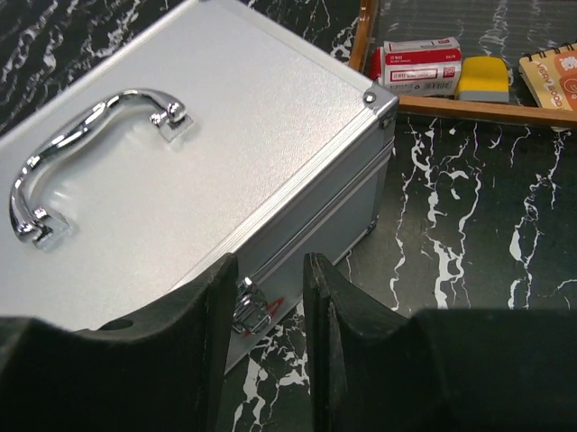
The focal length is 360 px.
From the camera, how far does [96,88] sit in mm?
202

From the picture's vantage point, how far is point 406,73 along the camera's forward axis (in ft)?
1.092

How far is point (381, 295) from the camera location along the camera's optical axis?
0.949ft

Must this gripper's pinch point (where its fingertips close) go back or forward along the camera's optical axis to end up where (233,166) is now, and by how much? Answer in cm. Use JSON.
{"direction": "forward", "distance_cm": 1.9}

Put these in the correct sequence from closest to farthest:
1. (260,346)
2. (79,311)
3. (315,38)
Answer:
(79,311) → (260,346) → (315,38)

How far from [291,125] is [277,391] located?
206mm

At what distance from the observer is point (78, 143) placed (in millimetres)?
182

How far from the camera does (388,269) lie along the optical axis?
0.296m

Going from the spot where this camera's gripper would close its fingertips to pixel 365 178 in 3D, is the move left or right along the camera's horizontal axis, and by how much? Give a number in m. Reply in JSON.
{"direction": "right", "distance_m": 0.053}

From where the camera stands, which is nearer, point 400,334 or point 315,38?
point 400,334

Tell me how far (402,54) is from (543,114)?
0.438 ft

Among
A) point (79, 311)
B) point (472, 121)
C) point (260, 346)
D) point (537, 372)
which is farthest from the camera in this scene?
point (472, 121)

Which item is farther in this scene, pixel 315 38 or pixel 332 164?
pixel 315 38

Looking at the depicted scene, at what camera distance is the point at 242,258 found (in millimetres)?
161

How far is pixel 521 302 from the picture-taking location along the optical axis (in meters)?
0.271

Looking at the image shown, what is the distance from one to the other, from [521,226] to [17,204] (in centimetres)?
34.8

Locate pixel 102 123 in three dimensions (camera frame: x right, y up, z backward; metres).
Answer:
(-0.099, 0.051, -0.186)

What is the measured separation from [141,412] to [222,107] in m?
0.154

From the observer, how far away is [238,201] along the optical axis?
0.528ft

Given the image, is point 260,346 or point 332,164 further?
point 260,346

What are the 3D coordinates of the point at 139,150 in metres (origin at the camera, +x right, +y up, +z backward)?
(-0.077, 0.035, -0.180)

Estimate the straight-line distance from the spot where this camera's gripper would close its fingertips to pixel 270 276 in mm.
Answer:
53

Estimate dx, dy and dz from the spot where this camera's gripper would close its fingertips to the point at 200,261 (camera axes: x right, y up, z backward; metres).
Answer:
(-0.030, -0.001, -0.003)

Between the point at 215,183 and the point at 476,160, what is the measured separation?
0.261 metres

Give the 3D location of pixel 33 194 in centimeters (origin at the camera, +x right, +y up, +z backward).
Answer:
(-12.6, 1.2, -17.3)

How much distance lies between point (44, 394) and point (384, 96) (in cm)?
16.9

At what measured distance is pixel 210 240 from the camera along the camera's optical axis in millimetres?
156
